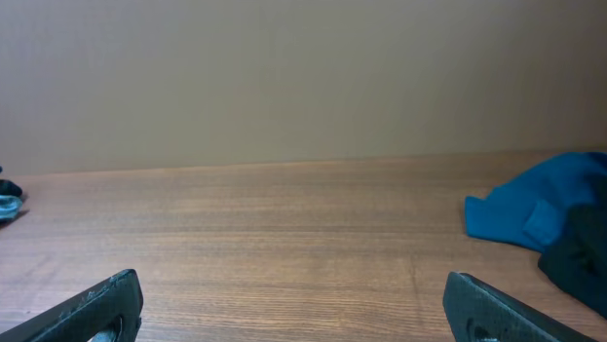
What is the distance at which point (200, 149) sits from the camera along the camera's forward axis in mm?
645

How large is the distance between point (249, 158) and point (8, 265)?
1.306ft

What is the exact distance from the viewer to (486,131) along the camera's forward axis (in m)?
0.575

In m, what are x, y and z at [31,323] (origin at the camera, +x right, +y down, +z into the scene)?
(-0.053, 0.030, 0.061)

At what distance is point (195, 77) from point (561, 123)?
25.93 inches

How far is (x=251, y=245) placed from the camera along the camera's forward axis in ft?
1.350

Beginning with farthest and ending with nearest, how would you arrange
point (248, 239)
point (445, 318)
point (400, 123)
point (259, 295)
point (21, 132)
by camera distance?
1. point (21, 132)
2. point (400, 123)
3. point (248, 239)
4. point (259, 295)
5. point (445, 318)

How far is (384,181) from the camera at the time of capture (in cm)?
52.9

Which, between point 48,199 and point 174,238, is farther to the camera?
point 48,199

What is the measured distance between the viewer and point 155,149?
25.76 inches

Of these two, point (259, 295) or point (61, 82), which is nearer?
point (259, 295)

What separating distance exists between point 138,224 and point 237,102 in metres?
0.270

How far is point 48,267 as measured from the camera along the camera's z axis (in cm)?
40.7

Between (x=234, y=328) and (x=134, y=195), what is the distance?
0.379m

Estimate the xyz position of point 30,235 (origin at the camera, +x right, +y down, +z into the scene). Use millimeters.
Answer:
(-425, 100, 483)

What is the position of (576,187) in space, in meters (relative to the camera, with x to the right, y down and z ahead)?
(0.357, 0.022, 0.413)

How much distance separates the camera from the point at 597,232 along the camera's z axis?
33.0 cm

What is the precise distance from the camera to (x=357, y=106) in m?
0.574

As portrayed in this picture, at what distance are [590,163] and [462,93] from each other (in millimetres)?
206

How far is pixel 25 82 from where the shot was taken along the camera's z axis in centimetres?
60.6

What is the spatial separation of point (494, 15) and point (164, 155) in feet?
2.122

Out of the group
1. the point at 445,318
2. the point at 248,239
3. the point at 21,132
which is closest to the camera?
the point at 445,318

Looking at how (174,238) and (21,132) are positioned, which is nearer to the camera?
(174,238)
